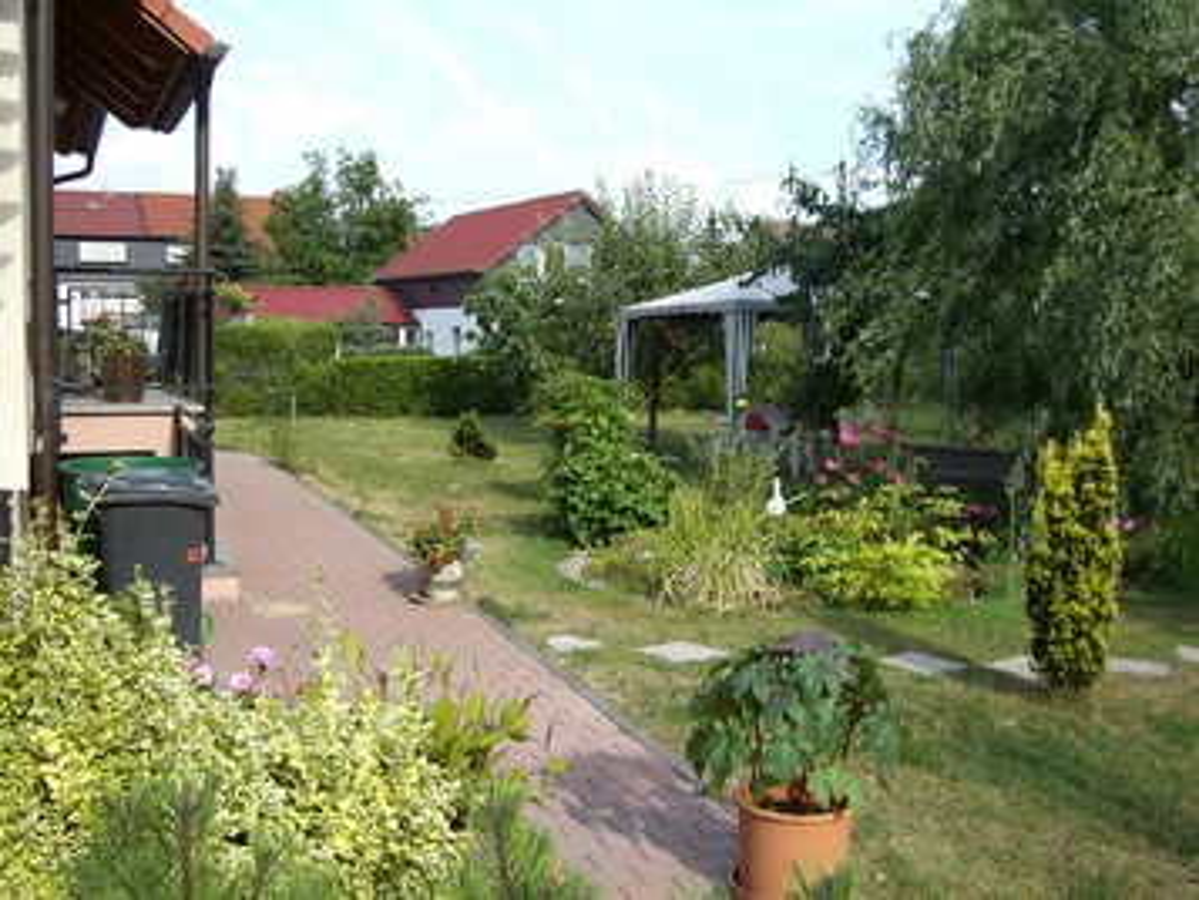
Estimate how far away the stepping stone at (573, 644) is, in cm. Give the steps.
Opposite edges: (545, 643), (602, 643)
True size: about 33.8 cm
Size in the image = 602 - 545 = 57 px
Focal length: about 1310 px
Distance from the camera = focal length * true size / size in the image = 1310 * 33.8 / 57 = 776.8 cm
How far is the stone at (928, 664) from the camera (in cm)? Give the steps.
Opposite edges: (882, 658), (964, 666)
True size: about 47.8 cm
Size in the image = sqrt((964 - 882)^2 + (666 - 658)^2) = 82 px
Distance from the camera = focal length * true size / size in the image = 1310 * 47.8 / 82 = 763.6 cm
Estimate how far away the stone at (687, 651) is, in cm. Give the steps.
Opposite edges: (638, 652), (725, 652)
True size: about 44.0 cm
Size in the image = 725 - 638 = 87 px
Distance from the camera = focal length * true size / size in the image = 1310 * 44.0 / 87 = 662.5 cm
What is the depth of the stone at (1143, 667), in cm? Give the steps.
Opposite edges: (1106, 664), (1172, 670)
True size: about 38.4 cm
Size in the image = sqrt((1172 - 1106)^2 + (670 - 664)^2) = 66 px
Distance from the camera = focal length * true size / size in the image = 1310 * 38.4 / 66 = 762.2 cm
